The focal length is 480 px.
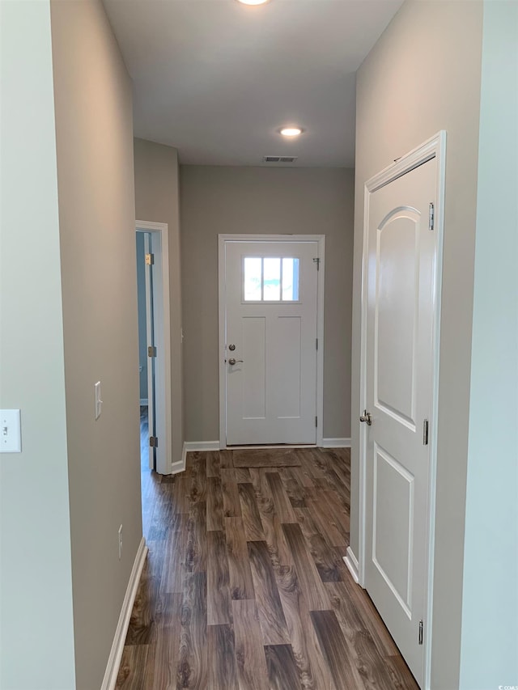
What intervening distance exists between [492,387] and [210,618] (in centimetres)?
168

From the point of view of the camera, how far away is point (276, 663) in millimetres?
1970

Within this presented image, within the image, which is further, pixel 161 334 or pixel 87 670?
pixel 161 334

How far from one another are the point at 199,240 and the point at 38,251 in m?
3.30

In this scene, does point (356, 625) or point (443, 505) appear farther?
point (356, 625)

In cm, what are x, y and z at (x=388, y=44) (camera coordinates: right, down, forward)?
(55, -128, 205)

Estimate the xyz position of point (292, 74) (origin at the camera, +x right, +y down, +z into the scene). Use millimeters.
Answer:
(175, -1405, 2508)

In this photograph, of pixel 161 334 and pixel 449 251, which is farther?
pixel 161 334

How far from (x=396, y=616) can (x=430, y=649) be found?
341mm

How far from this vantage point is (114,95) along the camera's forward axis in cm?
212

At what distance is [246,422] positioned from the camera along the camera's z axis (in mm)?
4711

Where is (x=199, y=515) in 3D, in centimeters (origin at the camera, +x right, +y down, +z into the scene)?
(-41, 117, 331)

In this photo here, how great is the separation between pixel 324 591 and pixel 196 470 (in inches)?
76.0

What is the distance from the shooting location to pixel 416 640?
183cm

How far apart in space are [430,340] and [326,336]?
3.02 meters

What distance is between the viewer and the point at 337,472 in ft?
13.5

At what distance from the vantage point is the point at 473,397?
1.42 meters

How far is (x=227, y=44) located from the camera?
7.20 feet

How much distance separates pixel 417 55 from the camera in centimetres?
177

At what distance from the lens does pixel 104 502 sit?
1.81 m

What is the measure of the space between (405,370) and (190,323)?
291 centimetres

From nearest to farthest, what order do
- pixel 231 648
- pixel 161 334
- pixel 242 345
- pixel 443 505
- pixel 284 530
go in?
pixel 443 505 < pixel 231 648 < pixel 284 530 < pixel 161 334 < pixel 242 345

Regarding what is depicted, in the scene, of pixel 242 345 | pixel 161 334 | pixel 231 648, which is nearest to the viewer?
pixel 231 648
